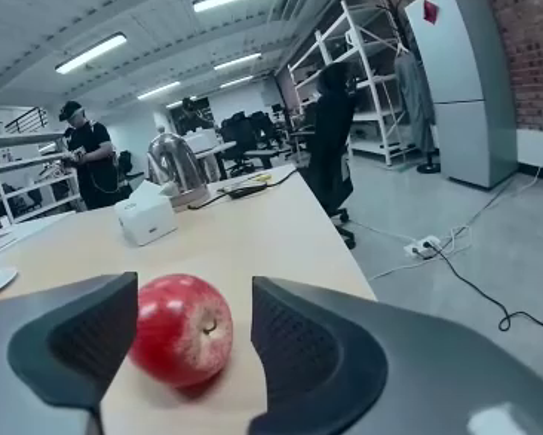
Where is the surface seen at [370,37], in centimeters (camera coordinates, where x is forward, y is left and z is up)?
(229.1, -138.6, 207.8)

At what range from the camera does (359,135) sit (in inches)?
154.46

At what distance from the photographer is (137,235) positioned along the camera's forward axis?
1.250ft

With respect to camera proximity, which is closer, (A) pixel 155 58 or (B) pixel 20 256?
(B) pixel 20 256

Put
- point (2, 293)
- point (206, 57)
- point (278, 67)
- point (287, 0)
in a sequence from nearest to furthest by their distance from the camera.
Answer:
1. point (2, 293)
2. point (287, 0)
3. point (206, 57)
4. point (278, 67)

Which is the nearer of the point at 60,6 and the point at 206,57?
the point at 60,6

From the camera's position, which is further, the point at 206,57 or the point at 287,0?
the point at 206,57

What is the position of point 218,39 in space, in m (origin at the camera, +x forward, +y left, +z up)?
(3.276, 0.783, 3.268)

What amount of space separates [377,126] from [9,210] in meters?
5.458

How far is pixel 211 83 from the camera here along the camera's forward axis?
424.4cm

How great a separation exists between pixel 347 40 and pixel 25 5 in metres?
3.734

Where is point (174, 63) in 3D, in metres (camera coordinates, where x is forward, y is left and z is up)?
(3.554, 1.822, 3.120)

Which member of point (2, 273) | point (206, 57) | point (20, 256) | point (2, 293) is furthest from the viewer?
point (206, 57)

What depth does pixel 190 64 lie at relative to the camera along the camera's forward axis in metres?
3.819

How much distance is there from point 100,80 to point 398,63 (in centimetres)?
489.7

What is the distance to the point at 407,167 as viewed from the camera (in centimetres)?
253.8

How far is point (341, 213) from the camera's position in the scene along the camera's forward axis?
183.5 cm

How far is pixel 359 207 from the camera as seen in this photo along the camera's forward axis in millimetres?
2077

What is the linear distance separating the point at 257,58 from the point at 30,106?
190.87 inches

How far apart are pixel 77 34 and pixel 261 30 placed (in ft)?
11.043

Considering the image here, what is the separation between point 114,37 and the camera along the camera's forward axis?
5.452 feet

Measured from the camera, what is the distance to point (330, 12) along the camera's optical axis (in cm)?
296.0

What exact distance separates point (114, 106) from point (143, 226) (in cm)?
518.0
